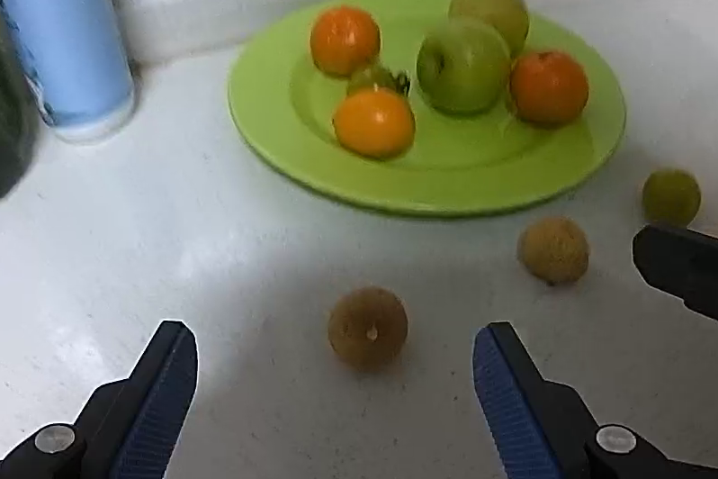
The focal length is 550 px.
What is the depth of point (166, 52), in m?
0.360
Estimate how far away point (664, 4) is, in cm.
41.8
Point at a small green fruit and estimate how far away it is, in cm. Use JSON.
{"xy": [670, 195], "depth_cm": 21.6}
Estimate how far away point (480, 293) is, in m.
0.211
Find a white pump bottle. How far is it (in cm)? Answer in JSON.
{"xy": [63, 2], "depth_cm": 24.0}
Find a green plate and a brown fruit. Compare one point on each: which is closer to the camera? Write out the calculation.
Green plate: at (594, 137), depth: about 25.4 cm
Brown fruit: at (366, 329), depth: about 17.7 cm
Compare the depths: 17.7 < 25.4
Closer: brown fruit
